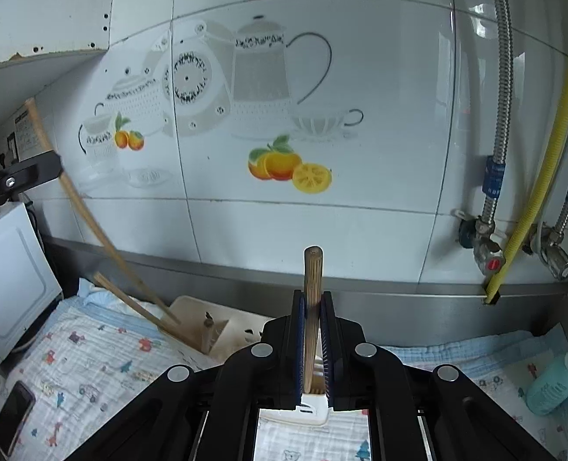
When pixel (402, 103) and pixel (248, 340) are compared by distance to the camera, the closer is pixel (402, 103).
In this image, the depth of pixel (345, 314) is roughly 14.2 inches.
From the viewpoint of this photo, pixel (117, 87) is 11.6 inches away.
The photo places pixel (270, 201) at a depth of 13.1 inches.
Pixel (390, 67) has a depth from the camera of 8.8 inches.
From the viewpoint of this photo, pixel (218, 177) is 13.1 inches away.
